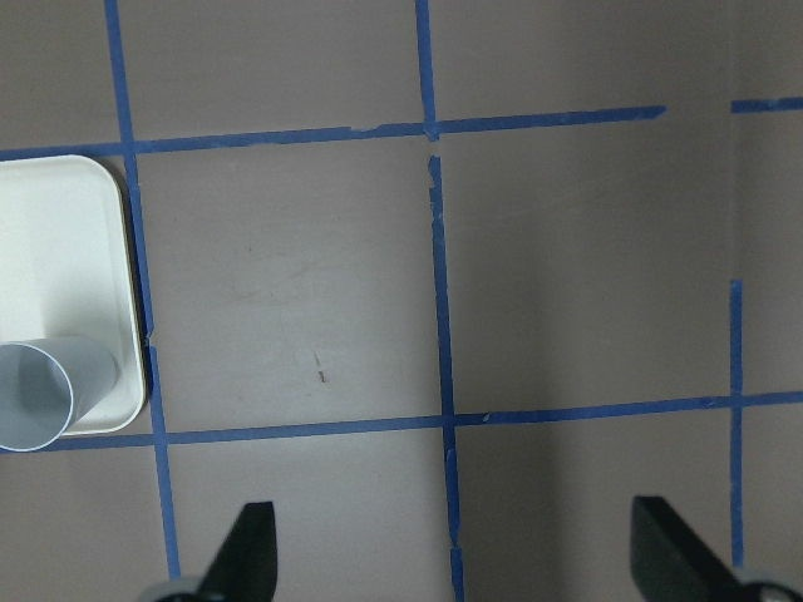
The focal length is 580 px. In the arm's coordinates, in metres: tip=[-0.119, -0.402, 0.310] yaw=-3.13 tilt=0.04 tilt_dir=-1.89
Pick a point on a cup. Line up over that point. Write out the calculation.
Cup: at (45, 408)
Going straight down, the gripper lands at: (418, 345)
Error right in the image ≈ -0.291 m
Error up in the image ≈ -0.038 m
Image right, in the arm's axes = (cos(yaw), sin(yaw)) = (cos(-3.13), sin(-3.13)) = (-1.000, -0.012)
Image up, in the arm's axes = (-sin(yaw), cos(yaw)) = (0.012, -1.000)
Move = error right · image right + error up · image up = -0.291 · (-1.000, -0.012) + (-0.038) · (0.012, -1.000) = (0.291, 0.041) m
Target = tip + move = (-0.119, -0.402) + (0.291, 0.041) = (0.172, -0.361) m
Length of the move = √(0.291² + 0.041²) = 0.294 m
Lined up to begin with (within 0.02 m)? 0.294 ≥ 0.02, so no
